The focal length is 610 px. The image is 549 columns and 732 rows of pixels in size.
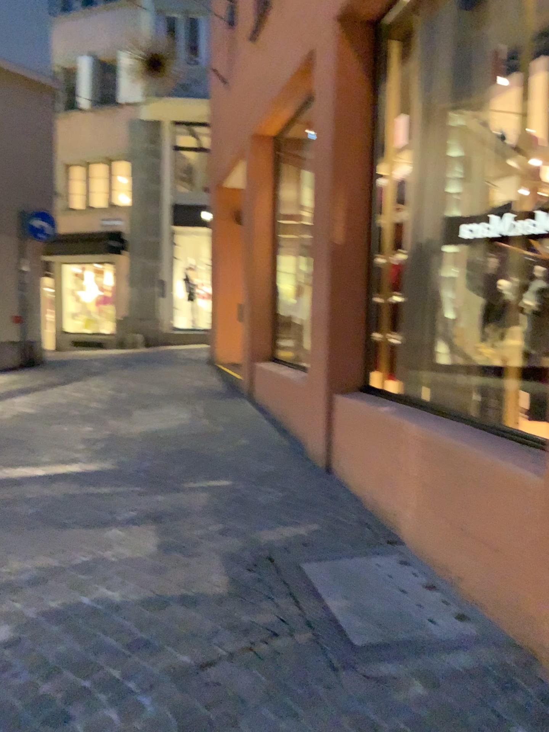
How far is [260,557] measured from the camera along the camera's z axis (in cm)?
304

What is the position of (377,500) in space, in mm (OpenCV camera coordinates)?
(616, 842, 3615)

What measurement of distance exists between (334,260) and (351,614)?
103 inches

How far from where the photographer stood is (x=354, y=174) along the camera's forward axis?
434 centimetres

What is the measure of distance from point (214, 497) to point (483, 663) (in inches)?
82.5

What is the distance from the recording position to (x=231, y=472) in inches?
174

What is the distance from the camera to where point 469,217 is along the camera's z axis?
353 cm

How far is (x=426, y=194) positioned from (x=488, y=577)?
2439 millimetres

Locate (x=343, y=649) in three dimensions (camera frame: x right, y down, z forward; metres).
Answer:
(0.26, 1.06, 2.24)

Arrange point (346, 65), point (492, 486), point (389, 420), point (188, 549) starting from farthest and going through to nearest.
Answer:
point (346, 65) > point (389, 420) > point (188, 549) > point (492, 486)

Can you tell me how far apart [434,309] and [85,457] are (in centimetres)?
295

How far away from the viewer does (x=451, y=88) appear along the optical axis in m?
3.60

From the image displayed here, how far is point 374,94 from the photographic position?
13.9ft

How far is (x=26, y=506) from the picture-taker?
12.7 feet

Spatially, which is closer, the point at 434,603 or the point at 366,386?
the point at 434,603

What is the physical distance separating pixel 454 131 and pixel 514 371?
1450 millimetres

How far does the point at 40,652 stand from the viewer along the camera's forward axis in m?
2.30

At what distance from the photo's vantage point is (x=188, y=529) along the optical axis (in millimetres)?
3418

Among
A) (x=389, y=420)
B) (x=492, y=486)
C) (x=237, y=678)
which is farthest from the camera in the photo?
(x=389, y=420)

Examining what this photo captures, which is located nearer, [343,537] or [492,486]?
[492,486]

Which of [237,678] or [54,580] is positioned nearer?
[237,678]

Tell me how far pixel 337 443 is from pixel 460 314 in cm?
122

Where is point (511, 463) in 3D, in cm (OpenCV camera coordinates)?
(92, 41, 236)
